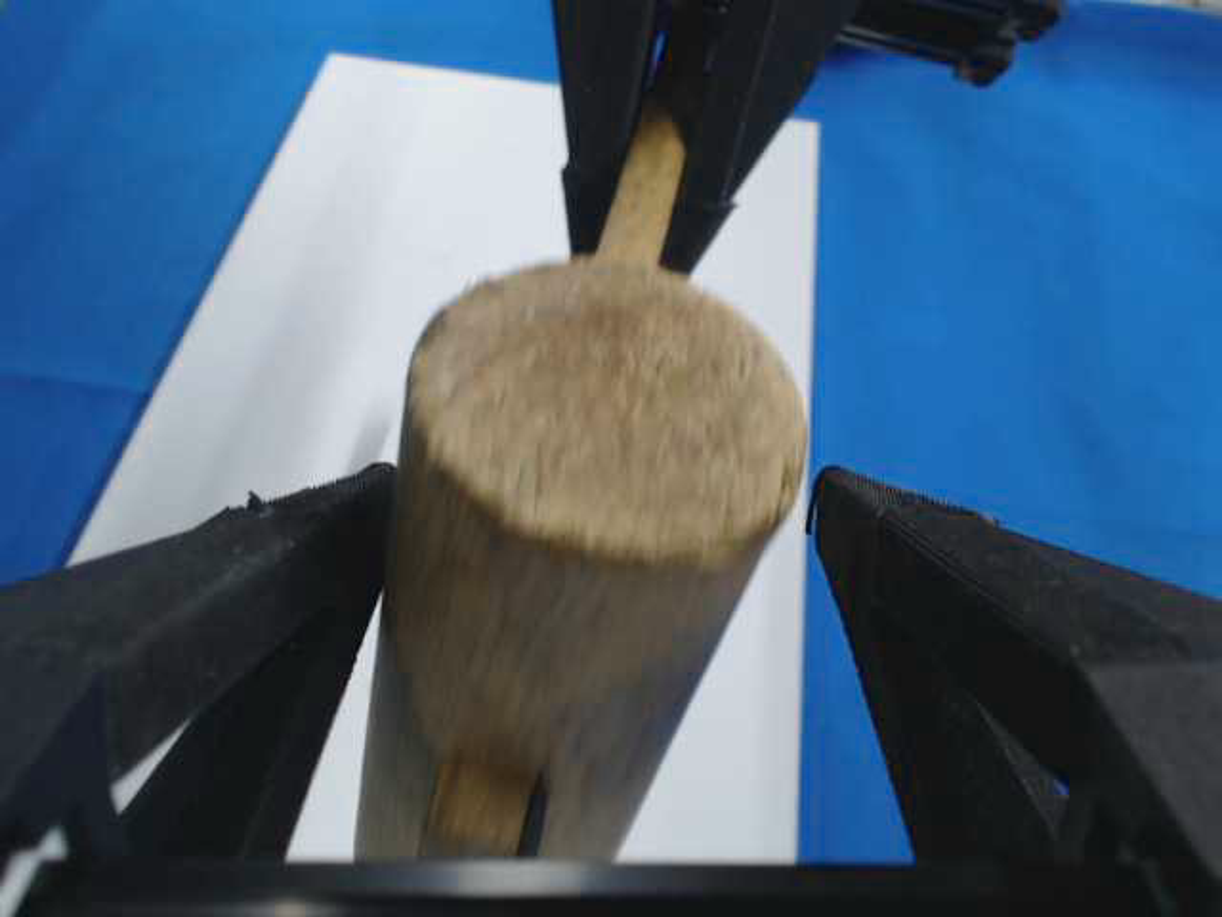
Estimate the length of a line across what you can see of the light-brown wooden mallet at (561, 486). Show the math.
True size ≈ 3.7 cm
Endpoints: (399, 468), (786, 511)
Size in pixels = √((786 - 399)² + (511 - 468)²) = 389 px
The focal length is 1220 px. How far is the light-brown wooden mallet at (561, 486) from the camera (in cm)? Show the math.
Distance = focal length × true size / size in pixels = 1220 × 3.7 / 389 = 11.6 cm
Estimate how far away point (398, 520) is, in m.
0.121
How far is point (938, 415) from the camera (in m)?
0.435
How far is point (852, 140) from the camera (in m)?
0.537
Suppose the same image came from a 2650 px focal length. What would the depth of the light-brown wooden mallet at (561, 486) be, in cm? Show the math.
Distance = focal length × true size / size in pixels = 2650 × 3.7 / 389 = 25.2 cm
